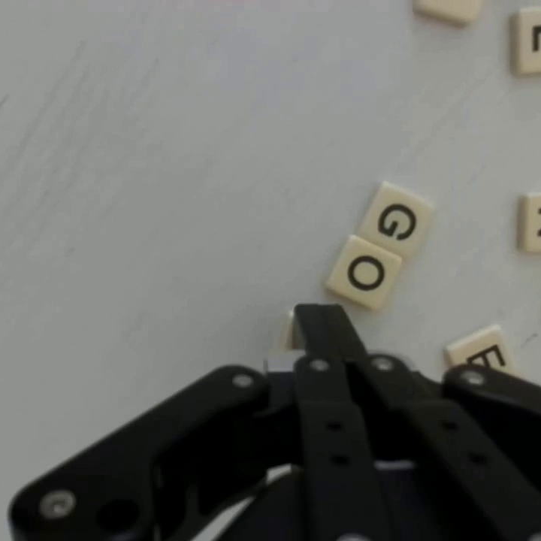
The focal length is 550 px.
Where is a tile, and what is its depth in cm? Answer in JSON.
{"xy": [365, 271], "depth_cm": 17.5}
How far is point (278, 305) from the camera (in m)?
0.18
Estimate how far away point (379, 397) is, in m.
0.12
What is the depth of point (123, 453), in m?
0.10
